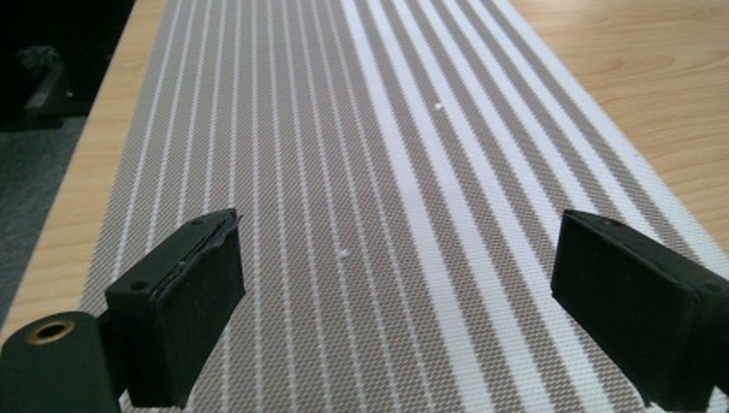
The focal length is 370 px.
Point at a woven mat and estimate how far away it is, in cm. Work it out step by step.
Location: (361, 172)
Opposite edges: (110, 206), (683, 206)
Apparent size = 683 - 110 = 573 px
Actual size ~ 30.3 cm
Distance = focal length * actual size / apparent size = 370 * 30.3 / 573 = 19.6 cm
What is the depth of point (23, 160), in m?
1.079
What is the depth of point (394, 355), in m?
0.150
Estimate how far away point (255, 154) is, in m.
0.214
